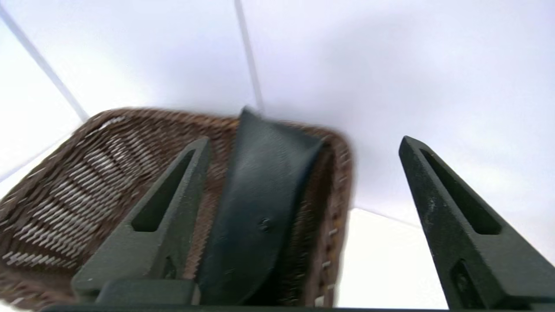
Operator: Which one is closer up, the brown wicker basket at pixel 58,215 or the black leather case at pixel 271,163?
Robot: black leather case
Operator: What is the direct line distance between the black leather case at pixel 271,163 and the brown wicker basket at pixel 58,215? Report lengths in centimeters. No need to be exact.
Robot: 23
